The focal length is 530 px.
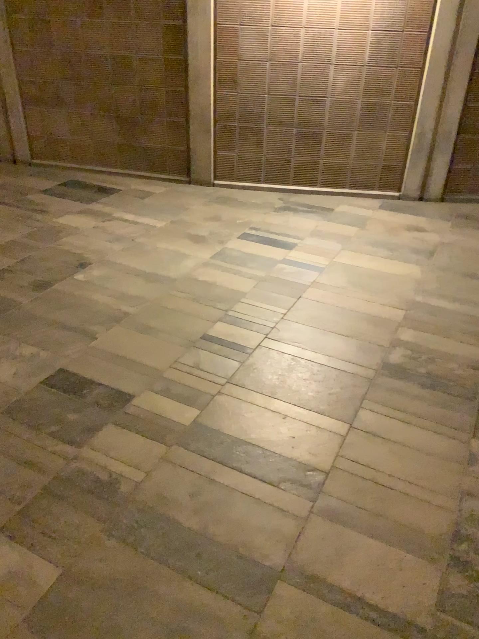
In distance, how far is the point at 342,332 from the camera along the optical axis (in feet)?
9.43

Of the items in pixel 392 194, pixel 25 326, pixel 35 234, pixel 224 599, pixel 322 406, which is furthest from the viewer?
pixel 392 194

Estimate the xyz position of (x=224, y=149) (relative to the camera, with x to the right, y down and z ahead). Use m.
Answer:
(-0.13, -1.47, 4.79)

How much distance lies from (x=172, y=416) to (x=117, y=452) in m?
0.29

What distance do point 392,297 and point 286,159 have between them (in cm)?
206

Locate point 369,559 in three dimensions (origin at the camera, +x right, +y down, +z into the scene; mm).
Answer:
(423, 797, 1714)

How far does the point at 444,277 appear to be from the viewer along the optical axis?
11.3 ft

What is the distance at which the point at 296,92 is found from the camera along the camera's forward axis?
4.43 m

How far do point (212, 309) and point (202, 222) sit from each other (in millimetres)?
1331

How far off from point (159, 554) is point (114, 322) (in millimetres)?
1461

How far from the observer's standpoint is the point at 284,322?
9.68ft

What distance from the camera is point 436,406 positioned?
2375mm

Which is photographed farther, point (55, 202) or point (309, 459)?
point (55, 202)

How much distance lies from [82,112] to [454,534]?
15.0 ft

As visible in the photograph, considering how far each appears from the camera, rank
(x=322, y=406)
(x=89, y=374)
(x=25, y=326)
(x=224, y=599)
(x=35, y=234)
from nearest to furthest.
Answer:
(x=224, y=599), (x=322, y=406), (x=89, y=374), (x=25, y=326), (x=35, y=234)

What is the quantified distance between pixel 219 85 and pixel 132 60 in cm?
79

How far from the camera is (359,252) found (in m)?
3.79

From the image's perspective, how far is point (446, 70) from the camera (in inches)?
165

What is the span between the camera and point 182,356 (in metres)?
2.65

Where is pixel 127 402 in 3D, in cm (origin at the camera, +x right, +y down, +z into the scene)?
(-49, 40, 235)

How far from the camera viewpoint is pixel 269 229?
409cm

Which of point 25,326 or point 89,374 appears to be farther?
point 25,326
